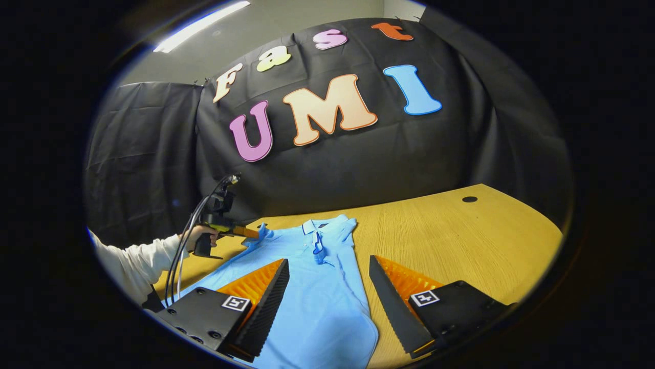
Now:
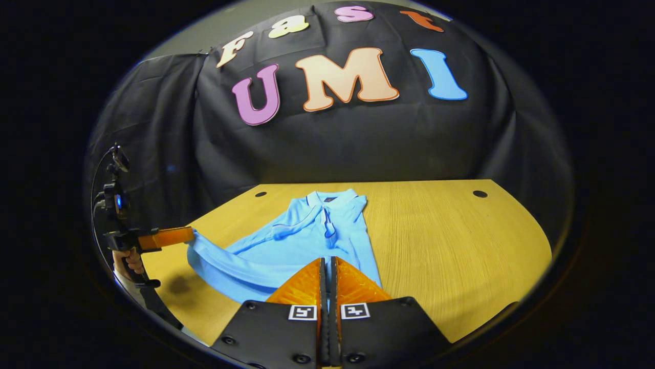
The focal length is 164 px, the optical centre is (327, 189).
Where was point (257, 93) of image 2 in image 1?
[252, 130]
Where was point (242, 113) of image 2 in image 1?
[240, 150]
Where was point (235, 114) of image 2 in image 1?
[234, 150]
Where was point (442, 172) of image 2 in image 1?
[431, 186]
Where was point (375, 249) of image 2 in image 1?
[361, 262]
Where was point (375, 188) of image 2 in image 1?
[366, 211]
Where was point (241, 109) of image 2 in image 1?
[239, 146]
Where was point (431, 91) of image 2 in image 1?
[406, 109]
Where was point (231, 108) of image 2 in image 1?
[229, 145]
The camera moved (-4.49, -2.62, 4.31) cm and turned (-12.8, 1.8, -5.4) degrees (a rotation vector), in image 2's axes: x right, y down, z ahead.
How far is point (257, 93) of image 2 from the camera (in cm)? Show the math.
Same point in image 1: (252, 130)
Lens distortion: too large to triangulate
Depth by eye ≈ 55.2 cm
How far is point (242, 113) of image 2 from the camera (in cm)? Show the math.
Same point in image 1: (240, 150)
Lens distortion: too large to triangulate
Depth by eye ≈ 61.2 cm
